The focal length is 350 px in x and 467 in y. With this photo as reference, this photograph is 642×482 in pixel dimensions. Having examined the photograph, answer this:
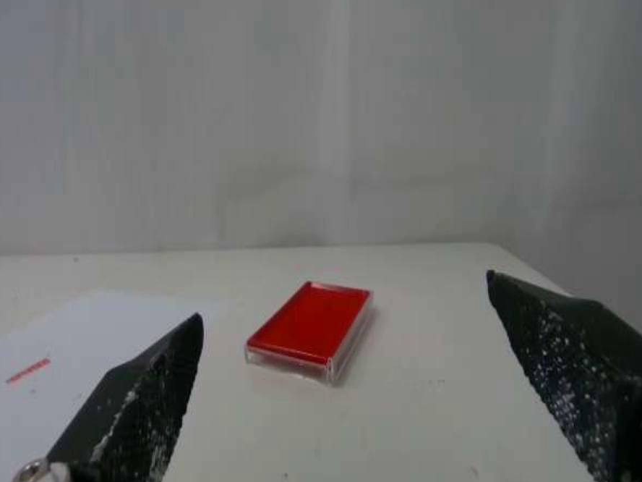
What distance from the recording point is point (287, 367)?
1.091 feet

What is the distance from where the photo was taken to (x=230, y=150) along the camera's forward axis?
0.581m

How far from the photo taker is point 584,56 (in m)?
0.519

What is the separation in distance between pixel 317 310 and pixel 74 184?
476mm

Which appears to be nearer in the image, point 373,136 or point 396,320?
point 396,320

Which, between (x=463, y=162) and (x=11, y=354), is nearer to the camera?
(x=11, y=354)

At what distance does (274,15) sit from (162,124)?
0.733 feet

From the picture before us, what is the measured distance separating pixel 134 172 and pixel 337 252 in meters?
0.357

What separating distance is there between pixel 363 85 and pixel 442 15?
5.41 inches

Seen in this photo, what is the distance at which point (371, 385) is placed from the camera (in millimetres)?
308

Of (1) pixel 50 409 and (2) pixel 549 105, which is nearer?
(1) pixel 50 409

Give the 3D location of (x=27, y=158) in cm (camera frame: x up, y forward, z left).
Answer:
(10.3, 58.8, 49.3)

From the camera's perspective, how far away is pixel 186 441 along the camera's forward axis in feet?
0.847

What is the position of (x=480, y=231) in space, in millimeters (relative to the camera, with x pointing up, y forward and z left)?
(11, 599, -273)

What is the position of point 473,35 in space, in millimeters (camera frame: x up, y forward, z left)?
(232, 526, -228)

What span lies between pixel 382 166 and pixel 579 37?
0.319 m

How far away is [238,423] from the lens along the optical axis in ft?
0.897

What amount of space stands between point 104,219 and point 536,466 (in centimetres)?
66.2

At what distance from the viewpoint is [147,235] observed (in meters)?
0.617

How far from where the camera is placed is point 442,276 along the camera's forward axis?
0.495 m

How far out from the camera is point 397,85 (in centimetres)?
54.3
